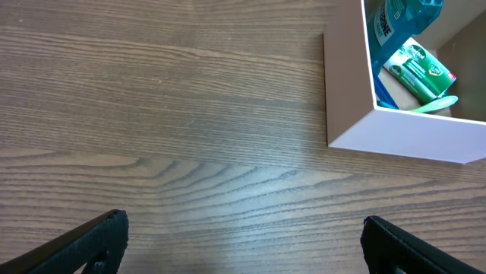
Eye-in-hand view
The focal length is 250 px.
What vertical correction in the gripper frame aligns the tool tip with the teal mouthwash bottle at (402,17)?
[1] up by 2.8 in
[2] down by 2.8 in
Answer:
1
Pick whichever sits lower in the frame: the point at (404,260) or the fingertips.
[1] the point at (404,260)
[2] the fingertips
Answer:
1
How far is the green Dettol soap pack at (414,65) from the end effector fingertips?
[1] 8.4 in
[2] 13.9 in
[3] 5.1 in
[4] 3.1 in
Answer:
2
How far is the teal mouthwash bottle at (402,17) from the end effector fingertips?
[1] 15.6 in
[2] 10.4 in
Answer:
2
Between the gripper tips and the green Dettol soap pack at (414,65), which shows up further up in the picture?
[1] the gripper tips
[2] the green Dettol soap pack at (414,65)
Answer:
2
